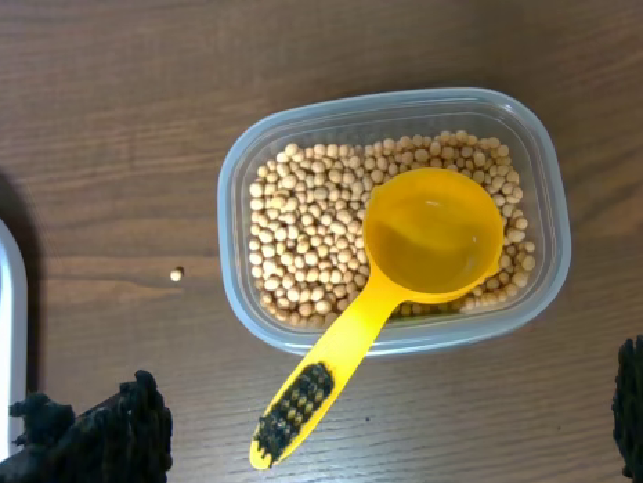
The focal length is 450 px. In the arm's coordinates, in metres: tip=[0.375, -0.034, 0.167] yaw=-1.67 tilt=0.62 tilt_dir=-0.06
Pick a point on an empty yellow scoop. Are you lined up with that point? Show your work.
Empty yellow scoop: pixel (430, 235)
Where the gripper would land if lowered vertically: (387, 362)
Gap right in the picture ≈ 0.022 m
Gap up in the picture ≈ 0.063 m
Picture right, in the arm's axes = (cos(yaw), sin(yaw)) = (cos(-1.67), sin(-1.67)) = (-0.099, -0.995)
Picture up, in the arm's axes = (-sin(yaw), cos(yaw)) = (0.995, -0.099)
Move = gap right × picture right + gap up × picture up = 0.022 × (-0.099, -0.995) + 0.063 × (0.995, -0.099) = (0.061, -0.028) m
Target = tip + move = (0.375, -0.034) + (0.061, -0.028) = (0.436, -0.062) m
Distance to move = √(0.061² + (-0.028)²) = 0.067 m
Lined up (within 0.02 m)? 0.067 ≥ 0.02, so no
